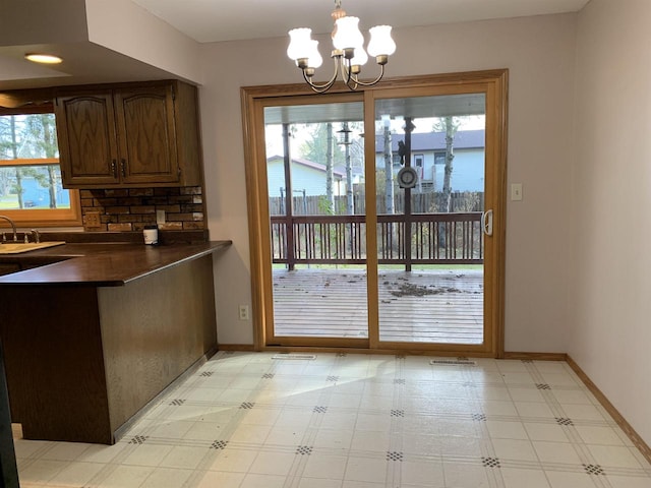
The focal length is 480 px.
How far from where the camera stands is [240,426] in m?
2.61

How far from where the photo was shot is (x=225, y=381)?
320 cm

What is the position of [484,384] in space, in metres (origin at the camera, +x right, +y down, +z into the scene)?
(1.01, 0.90, 3.04)

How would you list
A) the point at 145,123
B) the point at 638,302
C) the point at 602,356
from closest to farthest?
the point at 638,302
the point at 602,356
the point at 145,123

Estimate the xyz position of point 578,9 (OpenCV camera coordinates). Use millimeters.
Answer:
(1585, -1470, 2994)

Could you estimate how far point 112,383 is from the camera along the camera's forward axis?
2482 mm

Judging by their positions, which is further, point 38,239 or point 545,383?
point 38,239

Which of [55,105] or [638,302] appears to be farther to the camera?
[55,105]

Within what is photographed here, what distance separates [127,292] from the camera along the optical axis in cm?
264

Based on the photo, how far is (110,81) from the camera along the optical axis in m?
3.22

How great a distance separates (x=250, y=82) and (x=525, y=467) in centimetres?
294

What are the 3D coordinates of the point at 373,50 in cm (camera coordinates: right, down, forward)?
(22, -87, 216)

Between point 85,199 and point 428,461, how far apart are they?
311 centimetres

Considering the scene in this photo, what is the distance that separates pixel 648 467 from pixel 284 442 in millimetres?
1685

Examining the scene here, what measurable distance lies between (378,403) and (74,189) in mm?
2711

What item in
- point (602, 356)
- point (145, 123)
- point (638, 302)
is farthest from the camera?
point (145, 123)

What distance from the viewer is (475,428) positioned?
252 cm

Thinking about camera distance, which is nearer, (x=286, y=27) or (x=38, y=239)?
(x=286, y=27)

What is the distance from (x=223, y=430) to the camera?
2.57m

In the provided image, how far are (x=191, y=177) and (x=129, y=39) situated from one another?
105 cm

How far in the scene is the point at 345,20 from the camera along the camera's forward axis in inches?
78.7

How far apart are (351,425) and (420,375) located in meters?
0.81

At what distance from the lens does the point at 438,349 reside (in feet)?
11.7
